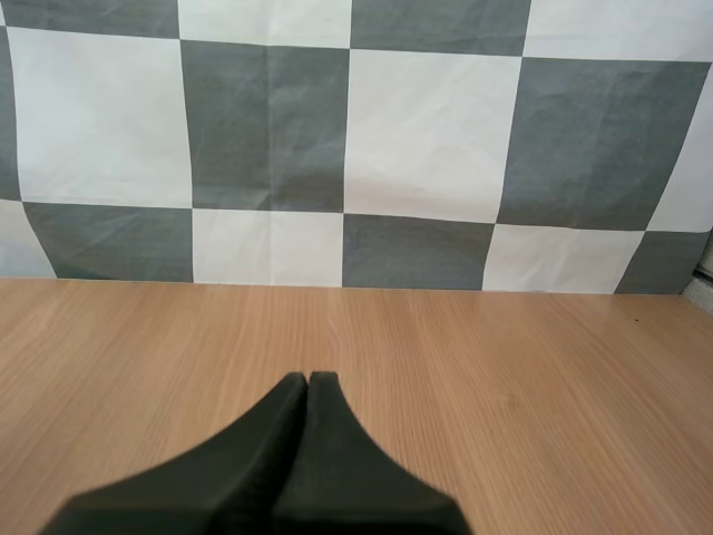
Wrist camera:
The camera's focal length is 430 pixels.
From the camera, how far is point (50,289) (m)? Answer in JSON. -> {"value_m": 0.425}
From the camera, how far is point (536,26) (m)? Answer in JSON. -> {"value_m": 0.377}
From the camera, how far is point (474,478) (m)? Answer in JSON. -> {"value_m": 0.268}
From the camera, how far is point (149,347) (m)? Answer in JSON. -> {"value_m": 0.358}
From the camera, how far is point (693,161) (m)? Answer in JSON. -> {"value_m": 0.409}
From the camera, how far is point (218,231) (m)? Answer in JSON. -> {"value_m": 0.449}
